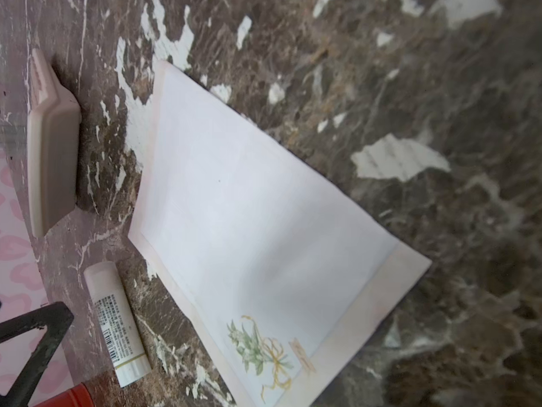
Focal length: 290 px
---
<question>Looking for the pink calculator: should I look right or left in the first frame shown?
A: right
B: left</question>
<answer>B: left</answer>
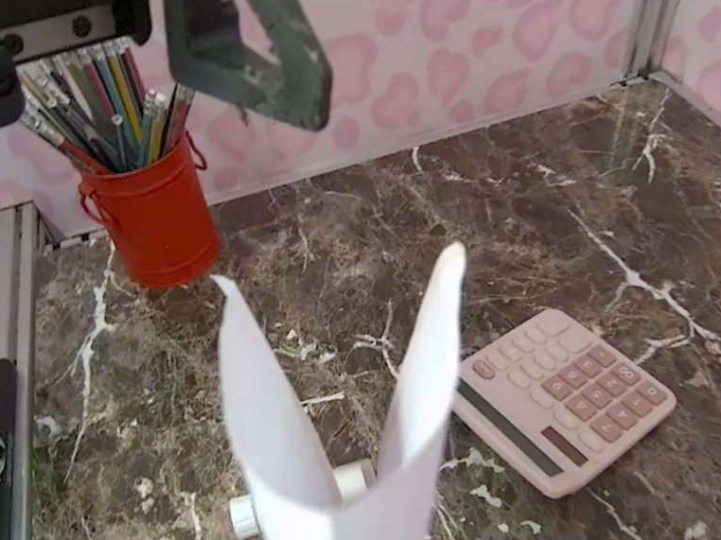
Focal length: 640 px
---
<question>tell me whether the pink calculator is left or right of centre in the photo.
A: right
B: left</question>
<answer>A: right</answer>
